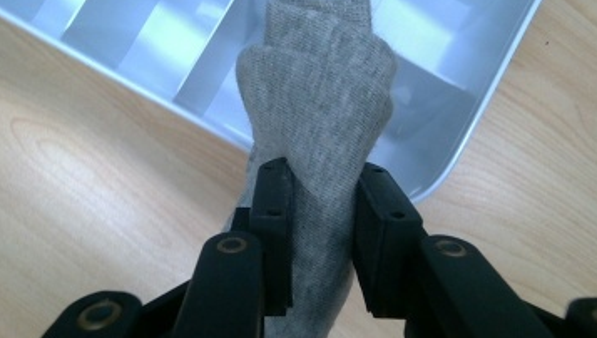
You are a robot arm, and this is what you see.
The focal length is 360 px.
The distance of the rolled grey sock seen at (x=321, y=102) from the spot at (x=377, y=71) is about 0.5 inches.
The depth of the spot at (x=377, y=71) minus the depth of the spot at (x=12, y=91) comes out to -5.6 inches.
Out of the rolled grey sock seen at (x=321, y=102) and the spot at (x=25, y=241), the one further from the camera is the spot at (x=25, y=241).
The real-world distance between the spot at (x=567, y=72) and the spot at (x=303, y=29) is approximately 9.7 inches.
